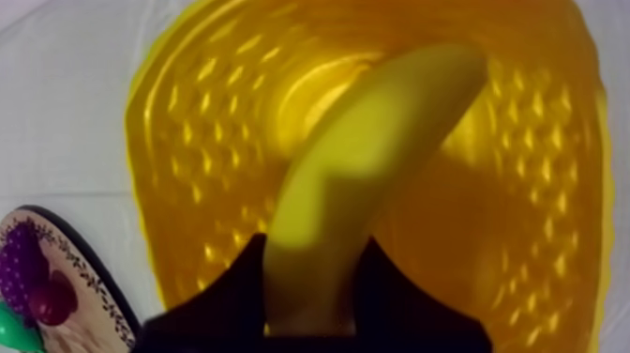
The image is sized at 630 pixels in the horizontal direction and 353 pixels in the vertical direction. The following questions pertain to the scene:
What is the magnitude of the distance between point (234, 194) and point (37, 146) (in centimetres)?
27.1

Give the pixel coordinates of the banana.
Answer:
(375, 160)

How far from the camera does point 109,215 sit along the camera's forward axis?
0.889ft

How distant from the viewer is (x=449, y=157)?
19.5cm

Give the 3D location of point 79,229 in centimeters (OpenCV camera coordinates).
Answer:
(-23.1, 4.9, 28.3)

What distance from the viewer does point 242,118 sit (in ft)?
0.62

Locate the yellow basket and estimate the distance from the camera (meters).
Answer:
[187, 141], 0.158 meters

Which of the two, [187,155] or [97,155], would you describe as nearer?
[187,155]

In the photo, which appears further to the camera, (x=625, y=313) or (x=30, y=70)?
(x=30, y=70)

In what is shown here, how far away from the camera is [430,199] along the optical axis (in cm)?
20.4

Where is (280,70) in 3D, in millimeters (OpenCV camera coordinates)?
(-25, -59, 194)

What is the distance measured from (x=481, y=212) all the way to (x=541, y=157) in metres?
0.06

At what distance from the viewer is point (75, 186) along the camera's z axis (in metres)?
0.28

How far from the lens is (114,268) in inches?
10.93

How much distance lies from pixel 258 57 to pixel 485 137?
0.12m

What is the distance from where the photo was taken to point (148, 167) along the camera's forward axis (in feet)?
0.47

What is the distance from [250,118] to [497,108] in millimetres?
129

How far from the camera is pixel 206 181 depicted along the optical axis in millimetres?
168

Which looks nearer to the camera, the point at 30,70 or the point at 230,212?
the point at 230,212
